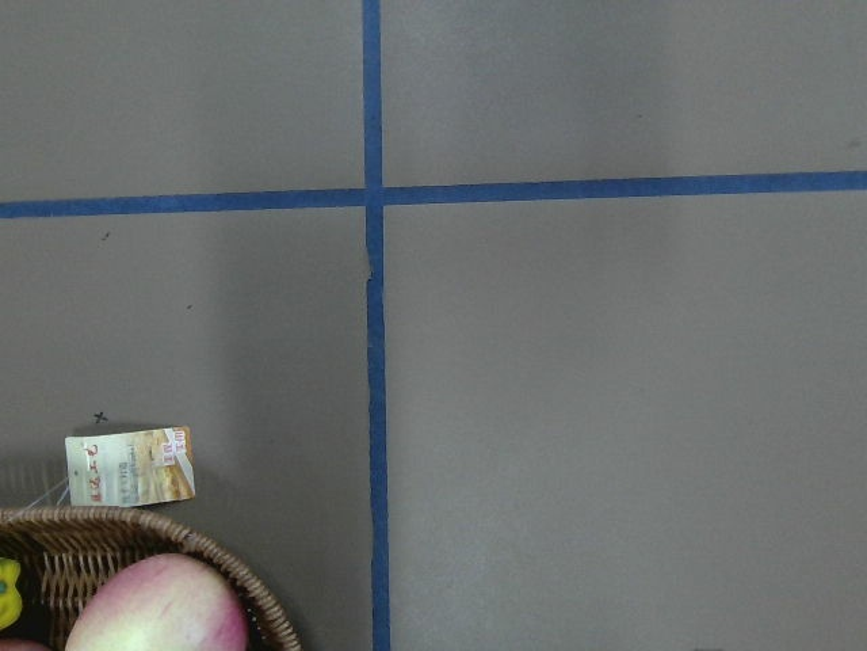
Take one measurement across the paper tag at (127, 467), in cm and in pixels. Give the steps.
Physical size ≈ 7.1 cm
Endpoints: (68, 473), (192, 462)
Apparent size = √((192 − 68)² + (473 − 462)²) = 124 px
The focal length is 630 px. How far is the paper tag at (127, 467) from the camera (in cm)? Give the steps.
Distance from the camera = focal length × physical size ÷ apparent size = 630 × 7.1 ÷ 124 = 36.1 cm
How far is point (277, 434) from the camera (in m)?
0.362
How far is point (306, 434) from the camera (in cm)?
36.1
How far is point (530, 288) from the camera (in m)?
0.349
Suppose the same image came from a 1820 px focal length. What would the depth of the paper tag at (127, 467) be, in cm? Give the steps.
Distance from the camera = focal length × physical size ÷ apparent size = 1820 × 7.1 ÷ 124 = 104.2 cm
